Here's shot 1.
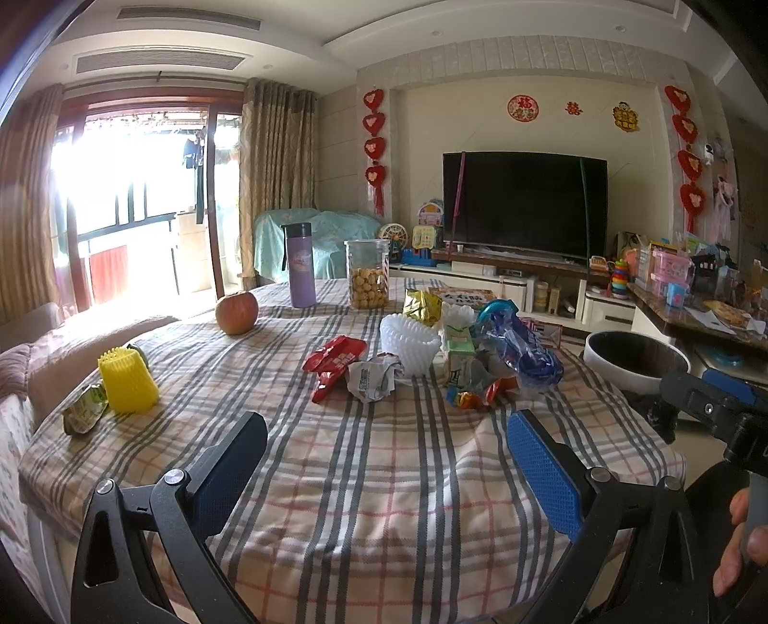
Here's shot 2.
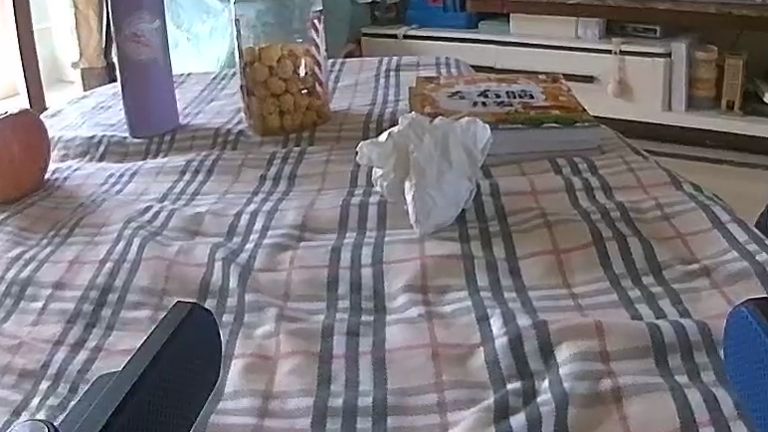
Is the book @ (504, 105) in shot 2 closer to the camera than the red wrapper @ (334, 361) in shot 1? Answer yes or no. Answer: no
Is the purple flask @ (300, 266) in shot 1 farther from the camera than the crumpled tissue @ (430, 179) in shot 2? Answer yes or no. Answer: yes
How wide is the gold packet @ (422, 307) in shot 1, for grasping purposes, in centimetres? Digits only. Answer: 5.2
